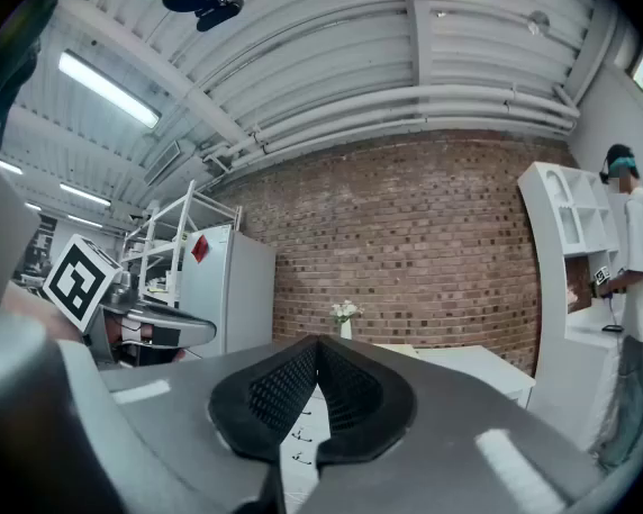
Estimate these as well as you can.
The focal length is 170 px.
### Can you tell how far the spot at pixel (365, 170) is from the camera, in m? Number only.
1.35

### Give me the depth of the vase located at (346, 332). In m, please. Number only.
1.12

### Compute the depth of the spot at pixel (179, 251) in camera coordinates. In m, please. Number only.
1.08

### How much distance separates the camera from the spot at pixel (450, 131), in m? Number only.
1.13

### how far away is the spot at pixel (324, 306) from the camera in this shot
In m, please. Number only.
1.27

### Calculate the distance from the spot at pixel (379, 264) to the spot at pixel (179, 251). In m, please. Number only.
1.52

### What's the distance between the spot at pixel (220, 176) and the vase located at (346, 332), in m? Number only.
2.25

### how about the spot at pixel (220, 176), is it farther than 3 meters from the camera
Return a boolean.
false

